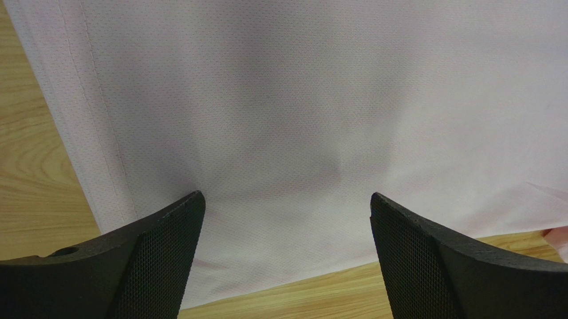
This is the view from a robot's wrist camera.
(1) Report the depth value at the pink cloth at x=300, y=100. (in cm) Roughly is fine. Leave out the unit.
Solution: 15
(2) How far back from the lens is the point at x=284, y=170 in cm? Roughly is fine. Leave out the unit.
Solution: 16
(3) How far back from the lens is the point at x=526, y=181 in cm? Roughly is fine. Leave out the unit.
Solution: 23
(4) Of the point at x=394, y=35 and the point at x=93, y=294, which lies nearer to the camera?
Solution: point at x=93, y=294
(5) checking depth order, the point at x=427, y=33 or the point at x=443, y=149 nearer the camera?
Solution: point at x=427, y=33
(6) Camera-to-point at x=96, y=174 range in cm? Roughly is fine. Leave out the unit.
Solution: 13
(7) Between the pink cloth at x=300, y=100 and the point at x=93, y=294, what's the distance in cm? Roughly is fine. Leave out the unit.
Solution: 11
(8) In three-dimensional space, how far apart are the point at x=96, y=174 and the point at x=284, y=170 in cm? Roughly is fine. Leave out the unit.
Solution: 9
